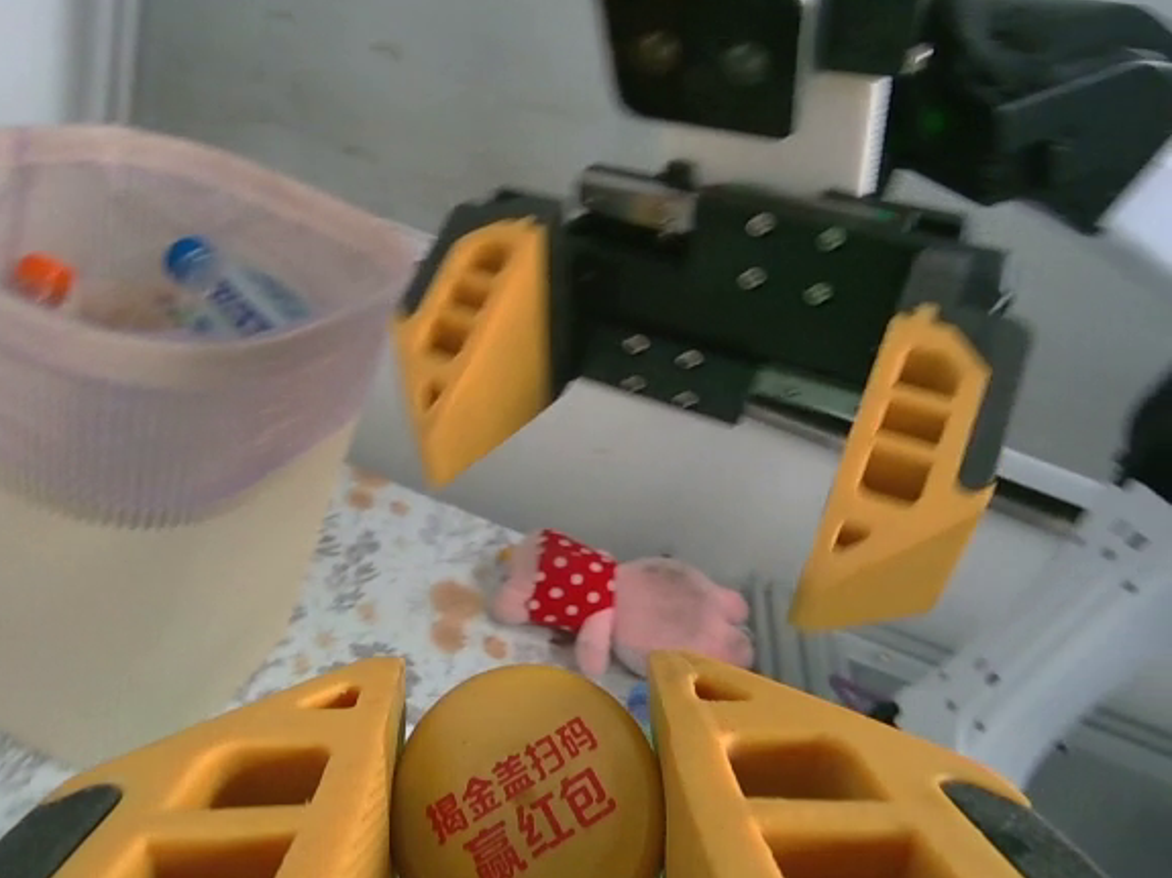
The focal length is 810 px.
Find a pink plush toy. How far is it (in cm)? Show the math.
Location: (630, 610)
Edge pixels: (502, 586), (750, 645)
Size in the image = sqrt((750 - 502)**2 + (645 - 586)**2) = 255 px
Real size ~ 20.2 cm
Depth = focal length * real size / size in the image = 810 * 20.2 / 255 = 64.2 cm
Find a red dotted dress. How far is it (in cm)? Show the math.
Location: (575, 575)
Edge pixels: (567, 630), (580, 544)
Size in the image = sqrt((580 - 567)**2 + (630 - 544)**2) = 87 px
Real size ~ 7.0 cm
Depth = focal length * real size / size in the image = 810 * 7.0 / 87 = 65.2 cm
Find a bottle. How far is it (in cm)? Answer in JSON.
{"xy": [245, 300], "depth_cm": 48.1}
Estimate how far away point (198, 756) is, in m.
0.07
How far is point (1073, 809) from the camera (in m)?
0.69
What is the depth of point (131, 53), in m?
0.73
